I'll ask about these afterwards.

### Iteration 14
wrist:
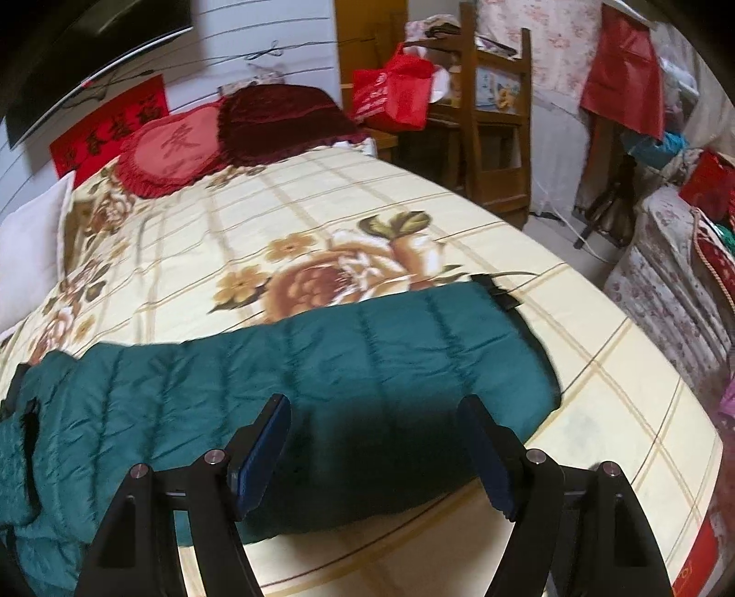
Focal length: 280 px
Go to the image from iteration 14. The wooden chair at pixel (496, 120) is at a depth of 704 mm.
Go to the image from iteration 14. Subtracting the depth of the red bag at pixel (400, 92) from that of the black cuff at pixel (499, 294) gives -491 mm.

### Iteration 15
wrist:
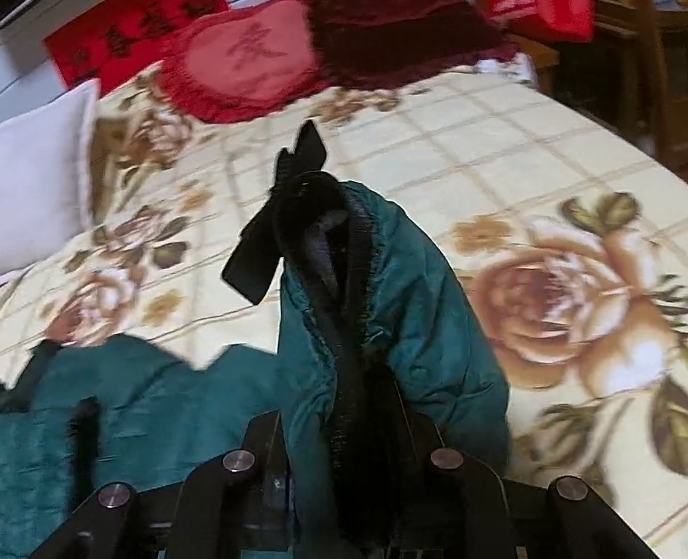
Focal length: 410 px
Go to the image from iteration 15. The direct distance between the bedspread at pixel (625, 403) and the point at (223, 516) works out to 250 mm.
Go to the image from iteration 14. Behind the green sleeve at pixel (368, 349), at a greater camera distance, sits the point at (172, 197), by 414 mm.

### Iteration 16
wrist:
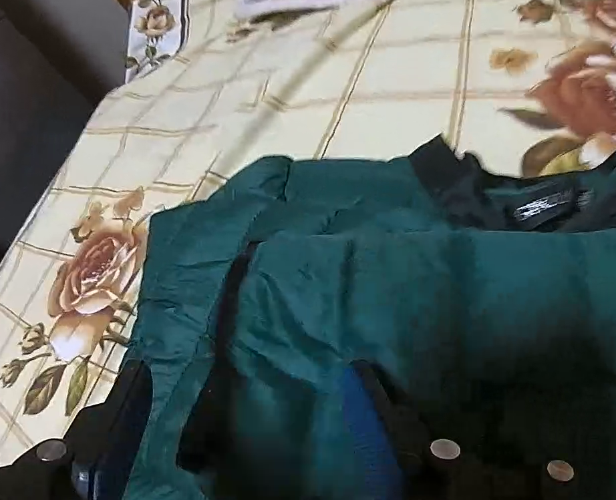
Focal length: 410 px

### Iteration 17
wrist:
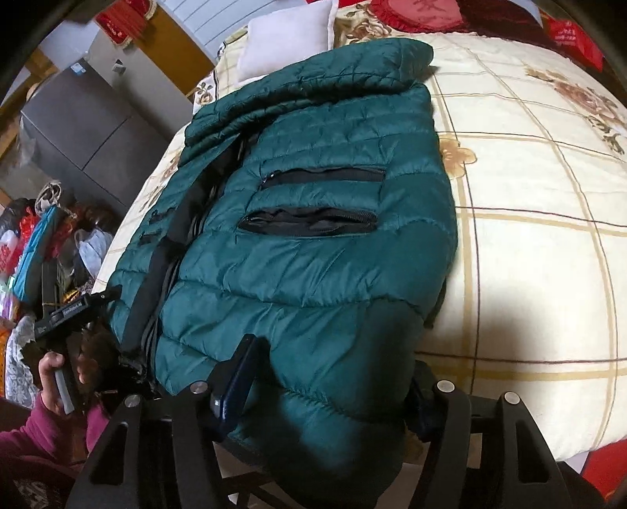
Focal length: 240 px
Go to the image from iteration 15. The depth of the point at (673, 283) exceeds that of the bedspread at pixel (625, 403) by 42 mm.
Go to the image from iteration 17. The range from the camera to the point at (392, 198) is 130 mm.
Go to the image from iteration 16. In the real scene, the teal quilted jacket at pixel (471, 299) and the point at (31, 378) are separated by 397 mm, point to point.
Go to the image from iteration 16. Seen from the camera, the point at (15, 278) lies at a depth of 462 mm.
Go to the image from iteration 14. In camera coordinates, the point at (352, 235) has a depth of 300 mm.
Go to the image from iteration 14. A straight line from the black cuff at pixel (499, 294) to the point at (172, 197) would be 827 mm long.
